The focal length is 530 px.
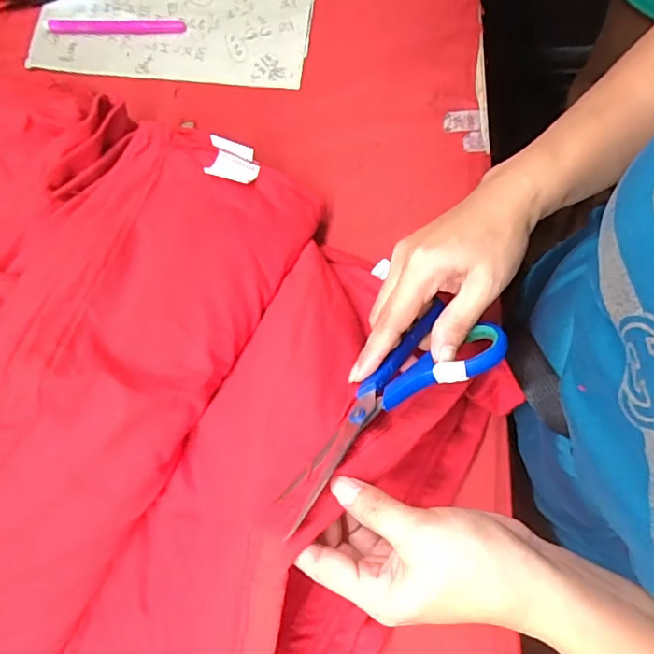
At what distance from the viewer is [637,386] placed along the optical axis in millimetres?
232

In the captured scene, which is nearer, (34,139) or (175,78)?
(34,139)

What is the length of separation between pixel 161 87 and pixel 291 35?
0.127m

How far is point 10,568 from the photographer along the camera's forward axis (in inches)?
13.61

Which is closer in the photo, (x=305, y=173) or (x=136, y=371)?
(x=136, y=371)

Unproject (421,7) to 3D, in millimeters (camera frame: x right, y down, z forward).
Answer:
(87, -291, 492)

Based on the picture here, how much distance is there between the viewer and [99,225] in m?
0.384

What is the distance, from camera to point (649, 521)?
22.1 cm

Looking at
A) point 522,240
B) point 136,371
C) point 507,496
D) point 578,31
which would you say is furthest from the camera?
point 578,31

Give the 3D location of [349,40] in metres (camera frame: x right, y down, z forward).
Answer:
(0.021, -0.259, 0.487)

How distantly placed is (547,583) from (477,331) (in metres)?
0.143

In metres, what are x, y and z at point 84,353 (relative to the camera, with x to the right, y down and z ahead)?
(-0.159, 0.018, 0.346)

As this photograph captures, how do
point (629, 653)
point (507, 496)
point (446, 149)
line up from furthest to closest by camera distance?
point (446, 149) > point (507, 496) > point (629, 653)

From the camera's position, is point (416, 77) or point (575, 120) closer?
point (575, 120)

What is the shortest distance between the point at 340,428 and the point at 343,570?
0.077 m

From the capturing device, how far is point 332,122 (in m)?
0.470

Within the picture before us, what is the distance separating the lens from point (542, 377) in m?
0.330

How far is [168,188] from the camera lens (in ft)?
1.326

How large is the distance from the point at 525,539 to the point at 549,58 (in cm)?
109.0

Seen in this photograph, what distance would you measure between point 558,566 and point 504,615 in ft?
0.117

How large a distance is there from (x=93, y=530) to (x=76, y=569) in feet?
0.105

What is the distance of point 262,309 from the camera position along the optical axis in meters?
0.406

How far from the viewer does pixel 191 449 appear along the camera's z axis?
1.287 ft
